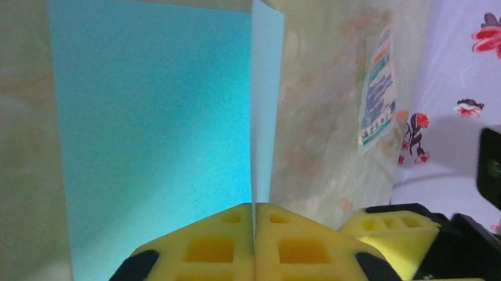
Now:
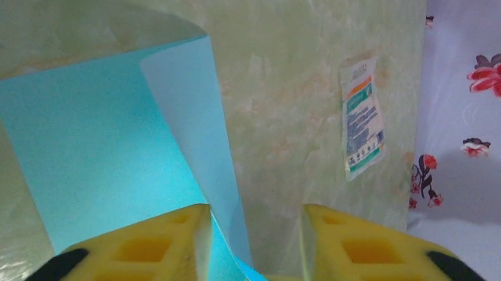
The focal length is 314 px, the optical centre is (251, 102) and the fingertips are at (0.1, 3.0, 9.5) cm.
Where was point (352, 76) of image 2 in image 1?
[378, 45]
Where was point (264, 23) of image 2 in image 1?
out of view
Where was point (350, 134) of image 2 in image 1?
[367, 108]
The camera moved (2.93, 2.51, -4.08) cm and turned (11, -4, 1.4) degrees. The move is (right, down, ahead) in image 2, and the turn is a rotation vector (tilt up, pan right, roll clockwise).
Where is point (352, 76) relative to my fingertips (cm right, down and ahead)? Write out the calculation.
Same point in image 1: (378, 45)
Lens distortion: small
Corrected for the turn = (378, 45) rotated by (-11, 4, -1.4) degrees = (401, 102)
Shift in x = 401 - 352 = 49 px
Pixels from centre = 401 - 251 = 150 px
Depth = (focal length * move right - pixels from centre * move ahead) / shift = (314 * 2.93 - 150 * (-4.08)) / 49 = (920.02 - (-612)) / 49 = 1532.02 / 49 = 31.3 cm
Right of the camera = (x - centre x) * depth / focal length = (352 - 251) * 31.3 / 314 = 10.1 cm
Down from the camera = (y - centre y) * depth / focal length = (76 - 102) * 31.3 / 314 = -2.6 cm
From the fingertips = (right, down, depth) - fingertips = (10.1, -2.6, 31.3) - (0.1, 3.0, 9.5) = (10.0, -5.6, 21.8) cm
If I closed now, would that point be between the fingertips? no
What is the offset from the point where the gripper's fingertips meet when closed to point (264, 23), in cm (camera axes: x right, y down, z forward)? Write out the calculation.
Same point in image 1: out of view, so can't triangulate
Depth: about 20.8 cm
Right of the camera = (x - centre x) * depth / focal length = (264 - 251) * 20.8 / 314 = 0.9 cm
Down from the camera = (y - centre y) * depth / focal length = (23 - 102) * 20.8 / 314 = -5.2 cm
From the fingertips = (right, down, depth) - fingertips = (0.9, -5.2, 20.8) - (0.1, 3.0, 9.5) = (0.8, -8.2, 11.3) cm
If I closed now, would that point be between the fingertips? no
